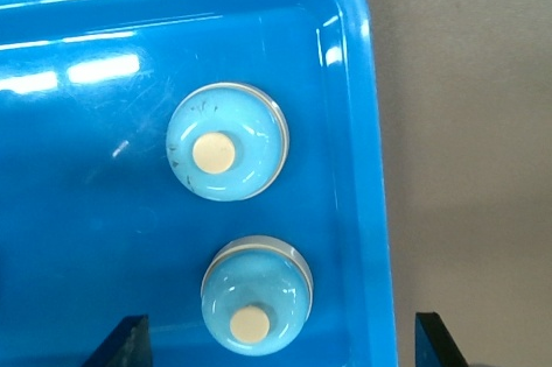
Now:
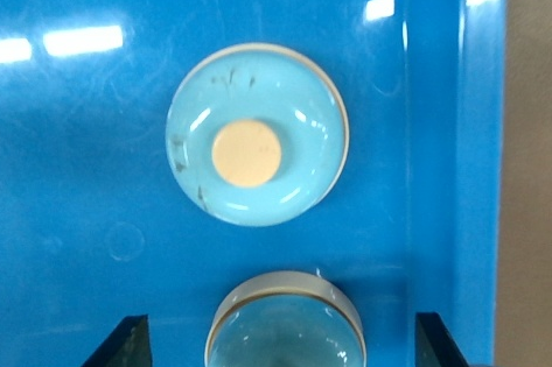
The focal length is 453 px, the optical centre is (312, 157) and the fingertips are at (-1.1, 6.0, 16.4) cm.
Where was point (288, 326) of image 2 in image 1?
[252, 269]
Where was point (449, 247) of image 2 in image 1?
[355, 210]
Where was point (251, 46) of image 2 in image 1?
[219, 84]
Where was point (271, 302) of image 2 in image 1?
[242, 254]
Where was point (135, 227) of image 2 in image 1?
[150, 209]
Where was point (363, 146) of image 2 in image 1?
[301, 144]
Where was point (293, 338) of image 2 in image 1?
[256, 276]
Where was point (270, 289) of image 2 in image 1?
[242, 246]
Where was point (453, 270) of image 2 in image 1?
[358, 227]
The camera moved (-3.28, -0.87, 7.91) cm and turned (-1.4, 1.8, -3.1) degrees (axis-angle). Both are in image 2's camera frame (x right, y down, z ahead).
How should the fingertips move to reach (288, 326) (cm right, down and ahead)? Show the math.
In image 1: (252, 269)
Lens distortion: small
Corrected for the turn = (252, 269) rotated by (1.4, -1.8, 3.1) degrees = (232, 254)
Disparity in y = 254 - 326 = -72 px
Pixels from centre = 254 - 157 = 97 px
Depth = (focal length · move down - pixels from centre · move ahead) / disparity = (453 · (-0.87) - 97 · 7.91) / (-72) = (-394.11 - 767.27) / (-72) = -1161.38 / (-72) = 16.1 cm
Right of the camera = (x - centre x) · depth / focal length = (288 - 312) · 16.1 / 453 = -0.9 cm
Down from the camera = (y - centre y) · depth / focal length = (326 - 157) · 16.1 / 453 = 6.0 cm
From the fingertips = (right, down, depth) - fingertips = (-0.9, 6.0, 16.1) - (-1.1, 6.0, 16.4) = (0.2, 0.0, -0.3) cm
Between the fingers? yes
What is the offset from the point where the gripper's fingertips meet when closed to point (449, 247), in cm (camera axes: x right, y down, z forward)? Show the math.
In image 1: (355, 210)
Lens distortion: small
Corrected for the turn = (355, 210) rotated by (1.4, -1.8, 3.1) degrees = (338, 201)
Disparity in x = 338 - 449 = -111 px
Pixels from centre = 338 - 312 = 26 px
Depth = (focal length · move right - pixels from centre · move ahead) / disparity = (453 · (-3.28) - 26 · 7.91) / (-111) = (-1485.84 - 205.66) / (-111) = -1691.5 / (-111) = 15.2 cm
Right of the camera = (x - centre x) · depth / focal length = (449 - 312) · 15.2 / 453 = 4.6 cm
Down from the camera = (y - centre y) · depth / focal length = (247 - 157) · 15.2 / 453 = 3.0 cm
From the fingertips = (right, down, depth) - fingertips = (4.6, 3.0, 15.2) - (-1.1, 6.0, 16.4) = (5.7, -3.0, -1.2) cm
Between the fingers? no
